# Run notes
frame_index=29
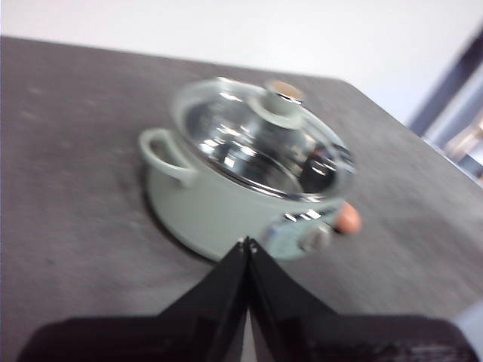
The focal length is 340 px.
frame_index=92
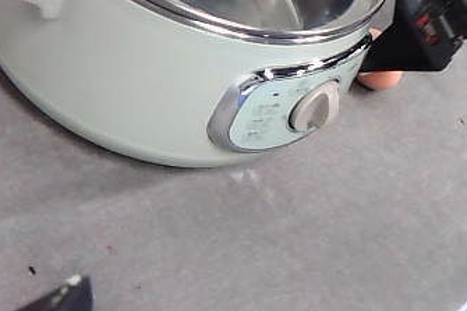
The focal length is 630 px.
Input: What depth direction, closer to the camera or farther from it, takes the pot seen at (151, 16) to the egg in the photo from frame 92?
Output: Farther.
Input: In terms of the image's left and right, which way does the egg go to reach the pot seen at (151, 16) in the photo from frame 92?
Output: Left.
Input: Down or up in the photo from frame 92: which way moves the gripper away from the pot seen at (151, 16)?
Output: Down.
